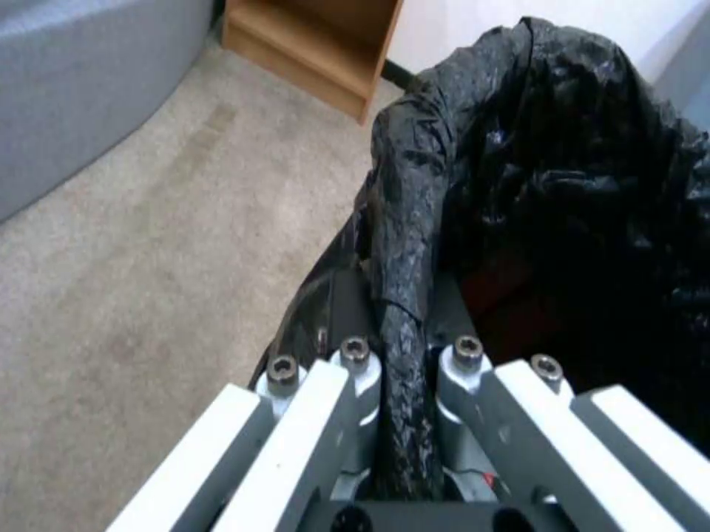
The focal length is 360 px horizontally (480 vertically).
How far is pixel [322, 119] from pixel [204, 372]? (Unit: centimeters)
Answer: 60.0 cm
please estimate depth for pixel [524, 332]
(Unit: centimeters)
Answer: 23.3 cm, roughly.
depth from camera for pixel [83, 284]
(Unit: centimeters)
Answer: Somewhere near 44.6 cm.
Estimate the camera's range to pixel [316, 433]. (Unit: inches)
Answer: Roughly 2.6 in from the viewpoint.
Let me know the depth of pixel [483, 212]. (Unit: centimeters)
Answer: Depth: 17.8 cm.
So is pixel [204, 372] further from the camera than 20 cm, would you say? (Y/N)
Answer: Y
